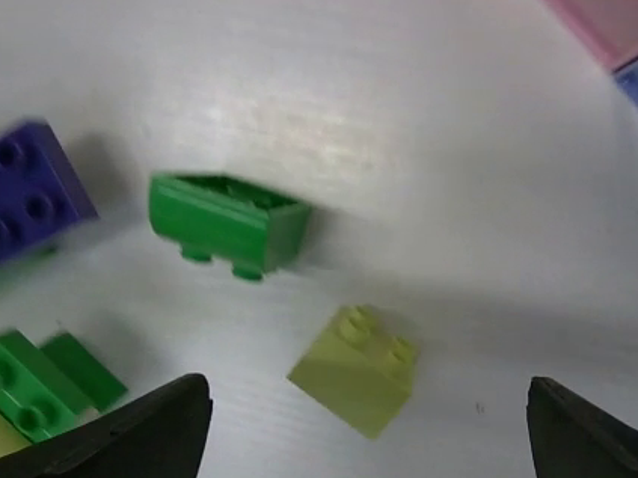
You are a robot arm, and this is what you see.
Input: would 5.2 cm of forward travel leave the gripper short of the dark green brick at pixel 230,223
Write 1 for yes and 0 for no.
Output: 0
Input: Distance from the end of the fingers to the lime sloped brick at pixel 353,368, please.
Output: I estimate 2.0 cm.
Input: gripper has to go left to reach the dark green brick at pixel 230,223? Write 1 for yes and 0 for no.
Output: 1
